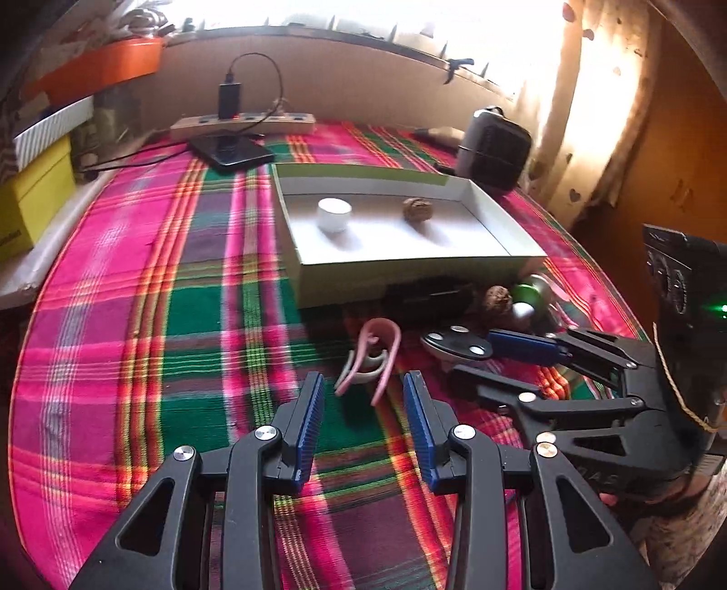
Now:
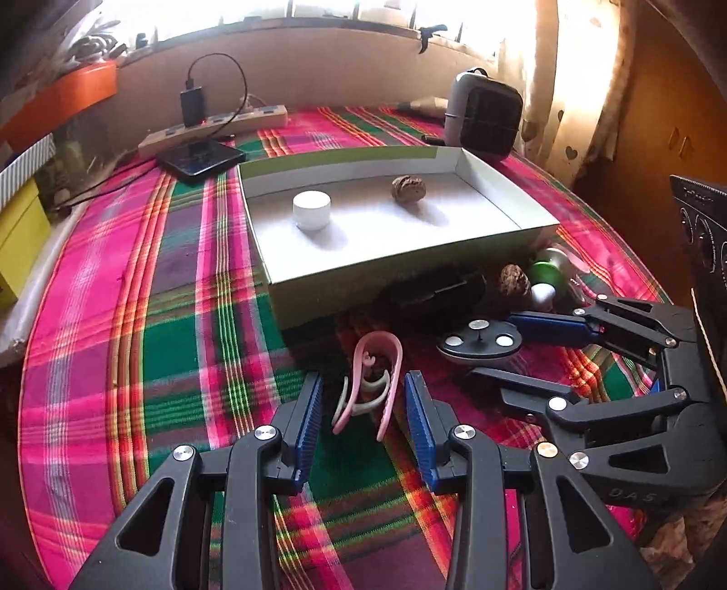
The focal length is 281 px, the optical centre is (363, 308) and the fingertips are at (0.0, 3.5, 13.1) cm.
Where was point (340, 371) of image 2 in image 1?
[346, 348]
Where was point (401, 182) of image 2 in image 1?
[413, 202]
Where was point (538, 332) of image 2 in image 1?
[512, 347]
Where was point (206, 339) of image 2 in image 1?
[230, 307]
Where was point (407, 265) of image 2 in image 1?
[412, 269]
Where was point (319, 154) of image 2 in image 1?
[343, 167]
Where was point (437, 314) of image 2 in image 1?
[430, 314]
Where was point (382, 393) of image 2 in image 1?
[379, 367]
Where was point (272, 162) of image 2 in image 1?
[303, 167]
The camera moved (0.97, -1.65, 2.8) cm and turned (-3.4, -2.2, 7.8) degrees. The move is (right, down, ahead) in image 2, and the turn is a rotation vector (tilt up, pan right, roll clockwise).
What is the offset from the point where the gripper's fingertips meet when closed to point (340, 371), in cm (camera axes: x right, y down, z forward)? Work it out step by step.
In image 1: (346, 348)
Lens distortion: small
Without the rotation = (346, 348) rotated by (3.4, 2.2, -7.8) degrees = (361, 332)
Parallax in y = 332 - 371 = -39 px
Pixels from centre = 332 - 308 = 24 px
Depth = (focal length * move down - pixels from centre * move ahead) / parallax = (281 * (-1.65) - 24 * 2.8) / (-39) = (-463.65 - 67.2) / (-39) = -530.85 / (-39) = 13.6 cm
Right of the camera = (x - centre x) * depth / focal length = (340 - 363) * 13.6 / 281 = -1.1 cm
Down from the camera = (y - centre y) * depth / focal length = (371 - 308) * 13.6 / 281 = 3.0 cm
Offset = (right, down, depth) - fingertips = (-1.1, 3.0, 13.6) - (0.0, 3.5, 13.1) = (-1.1, -0.5, 0.5) cm
If I closed now, would that point be between the fingertips? maybe
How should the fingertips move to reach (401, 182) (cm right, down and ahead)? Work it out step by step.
In image 1: (413, 202)
Lens distortion: small
Without the rotation = (413, 202) rotated by (3.4, 2.2, -7.8) degrees = (409, 175)
Parallax in x = 409 - 401 = 8 px, too small to triangulate
Depth by eye ~ 21.5 cm
Right of the camera ~ 3.1 cm
Down from the camera ~ -10.5 cm
Offset = (right, down, depth) - fingertips = (3.1, -10.5, 21.5) - (0.0, 3.5, 13.1) = (3.1, -14.0, 8.4) cm
If I closed now, would that point be between the fingertips? no
